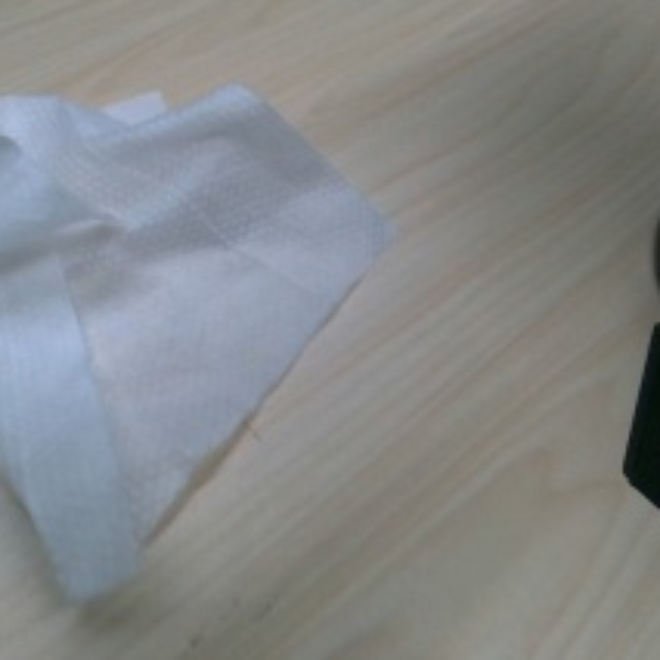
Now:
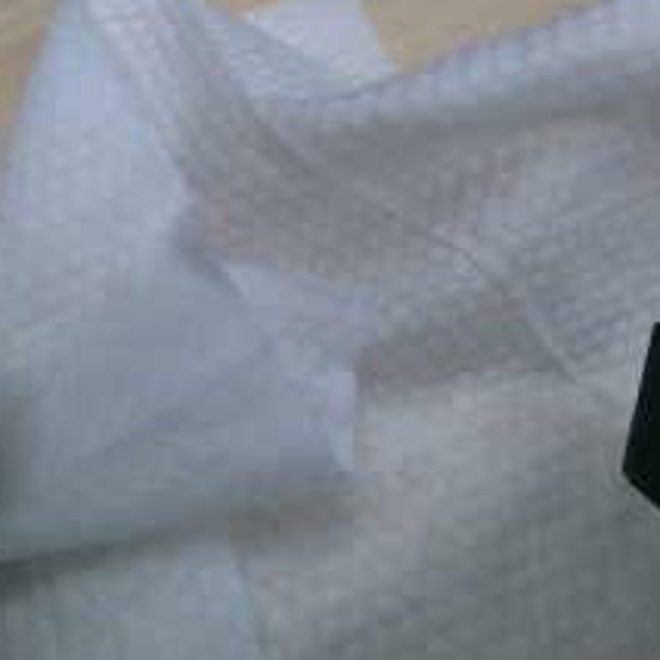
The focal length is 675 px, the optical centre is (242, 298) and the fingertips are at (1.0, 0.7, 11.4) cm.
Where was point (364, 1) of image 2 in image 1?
[164, 97]
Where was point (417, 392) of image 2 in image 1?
[156, 254]
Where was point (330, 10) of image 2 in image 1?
[146, 103]
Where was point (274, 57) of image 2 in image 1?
[101, 122]
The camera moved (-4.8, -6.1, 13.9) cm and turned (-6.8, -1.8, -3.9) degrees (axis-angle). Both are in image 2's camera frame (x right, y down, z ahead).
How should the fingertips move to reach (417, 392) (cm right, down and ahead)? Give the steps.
Same point in image 1: (156, 254)
Lens distortion: small
Corrected for the turn = (156, 254) rotated by (6.8, 1.8, 3.9) degrees = (182, 168)
Disparity in x = 182 − 417 = -235 px
Pixels from centre = 182 − 242 = -60 px
Depth = (focal length × move right − pixels from centre × move ahead) ÷ disparity = (675 × (-4.8) − (-60) × 13.9) ÷ (-235) = (-3240 − (-834)) ÷ (-235) = -2406 ÷ (-235) = 10.2 cm
Right of the camera = (x − centre x) × depth ÷ focal length = (417 − 242) × 10.2 ÷ 675 = 2.6 cm
Down from the camera = (y − centre y) × depth ÷ focal length = (392 − 298) × 10.2 ÷ 675 = 1.4 cm
From the fingertips = (right, down, depth) − fingertips = (2.6, 1.4, 10.2) − (1.0, 0.7, 11.4) = (1.6, 0.7, -1.2) cm
If I closed now, would that point be between the fingertips? yes
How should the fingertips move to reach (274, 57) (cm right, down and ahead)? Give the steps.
Same point in image 1: (101, 122)
Lens distortion: small
Corrected for the turn = (101, 122) rotated by (6.8, 1.8, 3.9) degrees = (133, 26)
Disparity in x = 133 − 274 = -141 px
Pixels from centre = 133 − 242 = -109 px
Depth = (focal length × move right − pixels from centre × move ahead) ÷ disparity = (675 × (-4.8) − (-109) × 13.9) ÷ (-141) = (-3240 − (-1515.1)) ÷ (-141) = -1724.9 ÷ (-141) = 12.2 cm
Right of the camera = (x − centre x) × depth ÷ focal length = (274 − 242) × 12.2 ÷ 675 = 0.6 cm
Down from the camera = (y − centre y) × depth ÷ focal length = (57 − 298) × 12.2 ÷ 675 = -4.4 cm
From the fingertips = (right, down, depth) − fingertips = (0.6, -4.4, 12.2) − (1.0, 0.7, 11.4) = (-0.4, -5.1, 0.8) cm
If I closed now, would that point be between the fingertips? no
